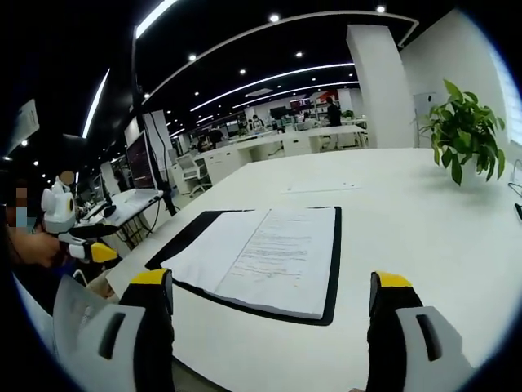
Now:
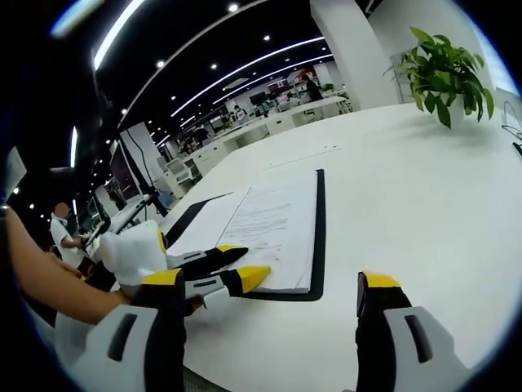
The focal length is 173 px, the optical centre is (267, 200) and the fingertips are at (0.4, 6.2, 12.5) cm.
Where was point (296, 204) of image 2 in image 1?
[315, 238]
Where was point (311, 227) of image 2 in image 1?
[327, 262]
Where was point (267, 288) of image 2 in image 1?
[284, 310]
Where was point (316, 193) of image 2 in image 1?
[333, 230]
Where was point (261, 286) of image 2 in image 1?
[279, 308]
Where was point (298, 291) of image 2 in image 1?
[312, 316]
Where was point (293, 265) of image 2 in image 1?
[309, 294]
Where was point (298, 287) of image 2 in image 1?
[313, 312]
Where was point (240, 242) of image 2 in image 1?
[259, 264]
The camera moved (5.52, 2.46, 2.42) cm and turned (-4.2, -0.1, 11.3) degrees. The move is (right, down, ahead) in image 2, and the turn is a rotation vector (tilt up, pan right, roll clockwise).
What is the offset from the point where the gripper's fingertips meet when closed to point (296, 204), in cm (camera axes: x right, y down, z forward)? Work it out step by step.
In image 1: (315, 238)
Lens distortion: too large to triangulate
Depth ≈ 31.4 cm
Right of the camera = (x − centre x) × depth / focal length = (296 − 267) × 31.4 / 173 = 5.3 cm
Down from the camera = (y − centre y) × depth / focal length = (204 − 200) × 31.4 / 173 = 0.7 cm
Offset = (right, down, depth) − fingertips = (5.3, 0.7, 31.4) − (0.4, 6.2, 12.5) = (4.9, -5.5, 18.9) cm
Between the fingers? no
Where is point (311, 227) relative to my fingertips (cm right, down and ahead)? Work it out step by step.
In image 1: (327, 262)
Lens distortion: too large to triangulate
Depth ≈ 24.9 cm
Right of the camera ≈ 6.4 cm
Down from the camera ≈ 4.1 cm
Offset = (right, down, depth) − fingertips = (6.4, 4.1, 24.9) − (0.4, 6.2, 12.5) = (6.0, -2.1, 12.4) cm
Between the fingers? no
